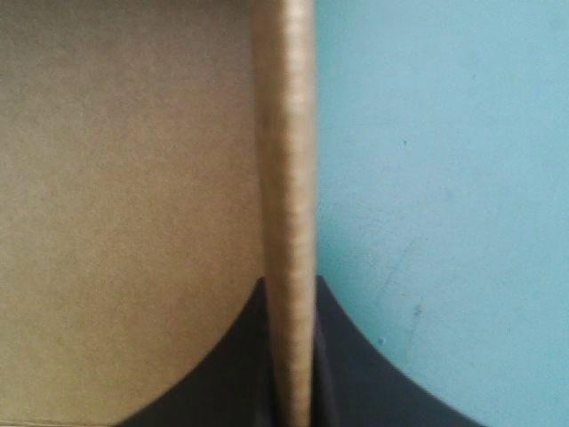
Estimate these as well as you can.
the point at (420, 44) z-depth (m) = 0.42
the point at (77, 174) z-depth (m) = 0.16
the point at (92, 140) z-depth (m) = 0.16
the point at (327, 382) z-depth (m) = 0.07
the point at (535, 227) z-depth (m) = 0.36
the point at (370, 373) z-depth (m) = 0.07
